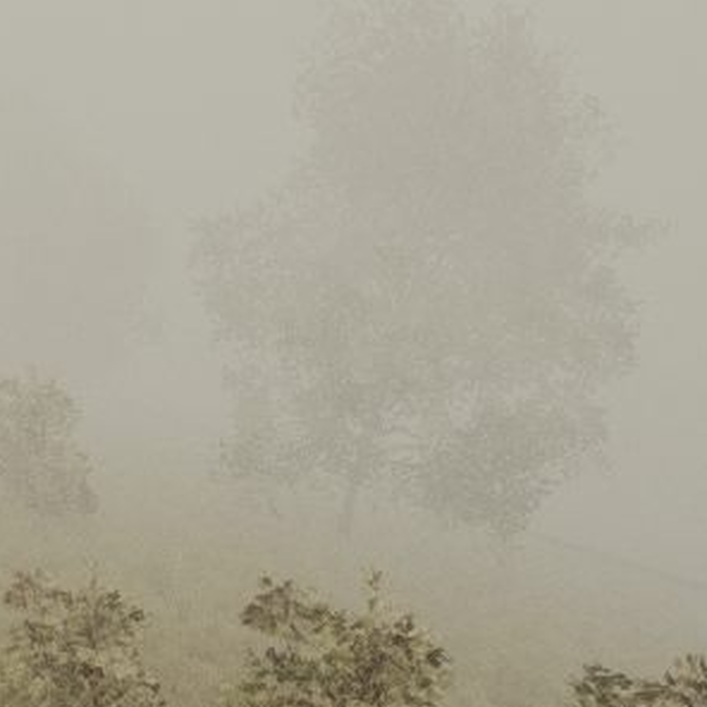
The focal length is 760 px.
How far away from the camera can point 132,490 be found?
23.2 metres

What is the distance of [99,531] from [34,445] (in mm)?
2708

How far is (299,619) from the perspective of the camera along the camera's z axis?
26.2 ft

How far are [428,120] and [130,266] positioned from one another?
930 inches

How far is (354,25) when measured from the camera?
25107 millimetres

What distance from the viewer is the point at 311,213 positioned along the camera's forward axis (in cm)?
3132

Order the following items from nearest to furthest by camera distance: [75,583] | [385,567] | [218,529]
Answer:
[75,583]
[218,529]
[385,567]

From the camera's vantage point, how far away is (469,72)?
77.7ft

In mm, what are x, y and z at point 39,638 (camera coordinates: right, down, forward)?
(-3607, 3286, 8023)

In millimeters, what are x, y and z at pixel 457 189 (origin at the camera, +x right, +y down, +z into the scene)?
(2775, -4608, 23786)

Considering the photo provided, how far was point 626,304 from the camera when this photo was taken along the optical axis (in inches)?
998

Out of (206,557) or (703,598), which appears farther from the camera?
(703,598)

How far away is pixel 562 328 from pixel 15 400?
17.0 metres

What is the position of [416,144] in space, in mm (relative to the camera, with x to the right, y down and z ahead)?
(1533, -5687, 22740)

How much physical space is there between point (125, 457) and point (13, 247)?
19055mm

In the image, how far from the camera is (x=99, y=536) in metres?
16.8

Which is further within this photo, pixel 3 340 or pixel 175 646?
pixel 3 340

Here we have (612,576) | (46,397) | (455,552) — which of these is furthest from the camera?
(612,576)

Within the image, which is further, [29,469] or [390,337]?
[390,337]

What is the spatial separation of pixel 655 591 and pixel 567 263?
17.6m

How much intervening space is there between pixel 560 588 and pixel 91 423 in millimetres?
22655
